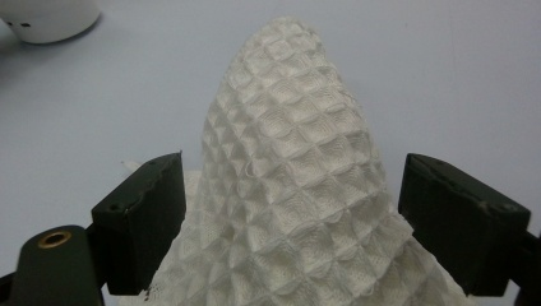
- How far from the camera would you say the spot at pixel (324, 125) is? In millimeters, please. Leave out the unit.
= 97
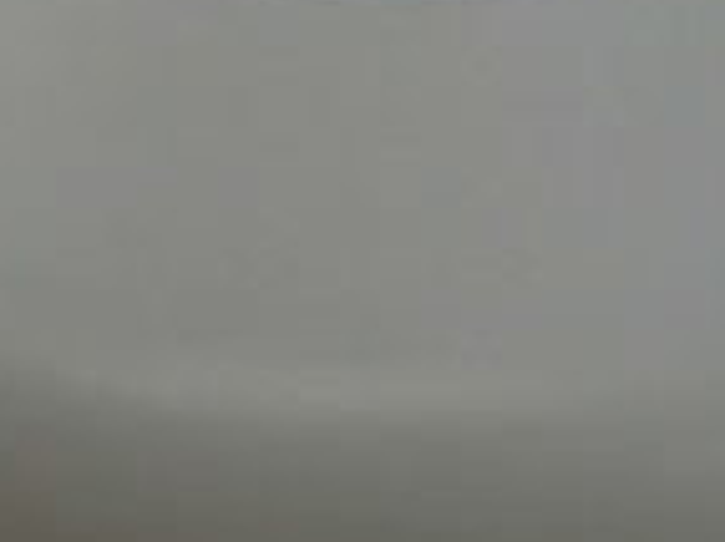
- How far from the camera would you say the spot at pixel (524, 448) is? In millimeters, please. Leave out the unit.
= 48
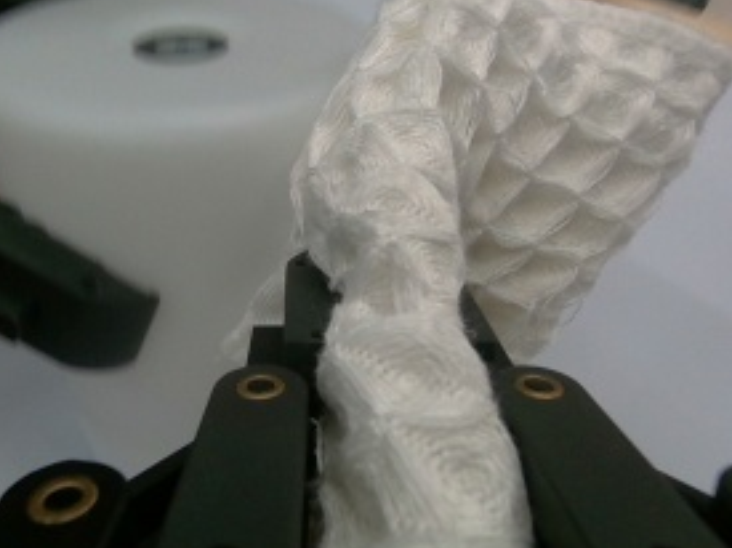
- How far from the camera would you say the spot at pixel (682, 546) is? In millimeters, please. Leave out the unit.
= 53
